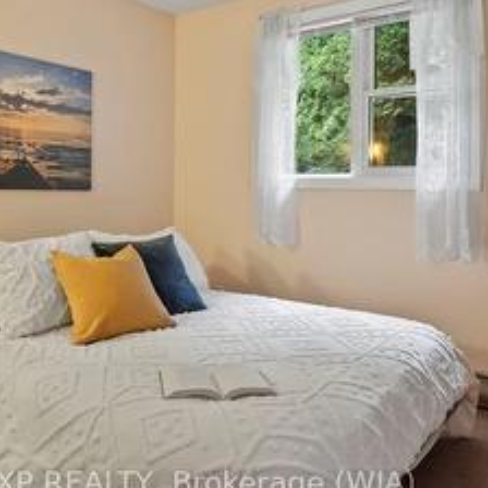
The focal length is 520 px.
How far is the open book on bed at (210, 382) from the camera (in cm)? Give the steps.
Opposite edges: (158, 382), (272, 383)
Physical span ~ 33.6 cm
Span in pixels = sqrt((272 - 158)**2 + (383 - 382)**2) = 114 px
Distance from the camera = focal length * physical span / span in pixels = 520 * 33.6 / 114 = 153.3 cm
